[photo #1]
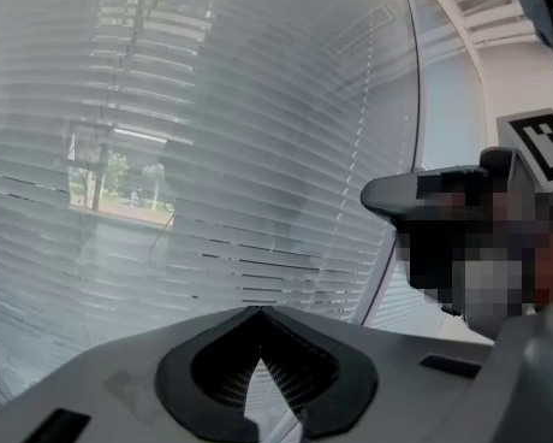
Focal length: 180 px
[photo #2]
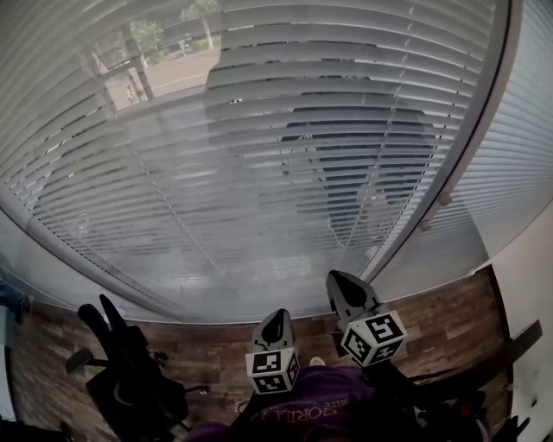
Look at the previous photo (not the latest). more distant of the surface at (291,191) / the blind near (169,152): the surface at (291,191)
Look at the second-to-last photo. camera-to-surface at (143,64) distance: 0.14 m
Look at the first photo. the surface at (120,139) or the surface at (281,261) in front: the surface at (120,139)
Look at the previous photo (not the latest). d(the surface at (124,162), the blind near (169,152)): 0.05 m
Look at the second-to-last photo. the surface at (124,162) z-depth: 0.16 m
